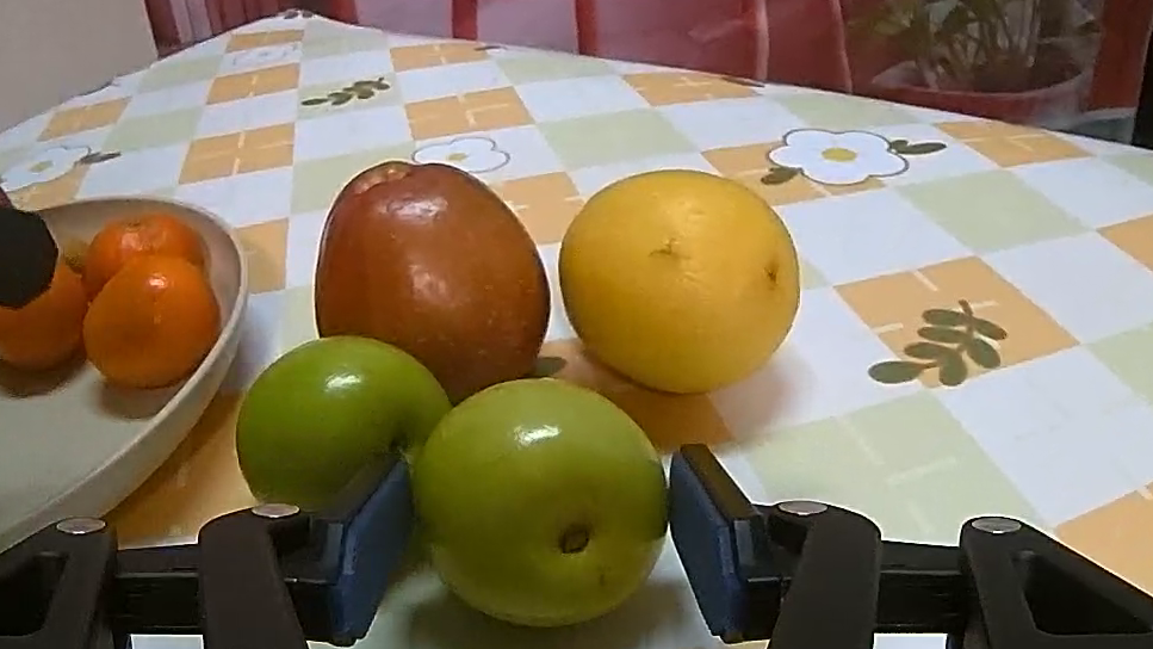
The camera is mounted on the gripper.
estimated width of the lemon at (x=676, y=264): 6 cm.
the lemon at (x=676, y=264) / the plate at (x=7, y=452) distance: 19 cm.
